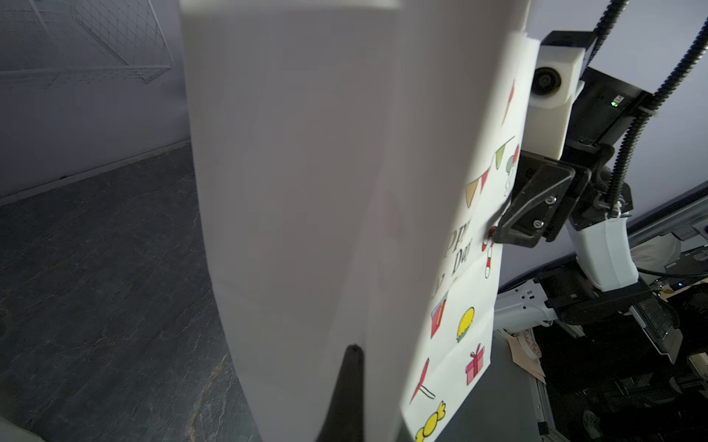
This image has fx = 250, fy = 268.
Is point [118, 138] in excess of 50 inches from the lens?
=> no
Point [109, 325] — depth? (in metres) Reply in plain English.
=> In this image, the depth of point [109, 325] is roughly 0.37 metres.
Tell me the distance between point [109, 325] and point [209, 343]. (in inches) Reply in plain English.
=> A string stretched from point [109, 325] to point [209, 343] would measure 5 inches.
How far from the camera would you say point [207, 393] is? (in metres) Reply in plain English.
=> From the lens, point [207, 393] is about 0.38 metres away.
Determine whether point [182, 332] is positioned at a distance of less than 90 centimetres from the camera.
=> yes
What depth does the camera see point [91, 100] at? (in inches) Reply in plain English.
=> Seen from the camera, point [91, 100] lies at a depth of 16 inches.
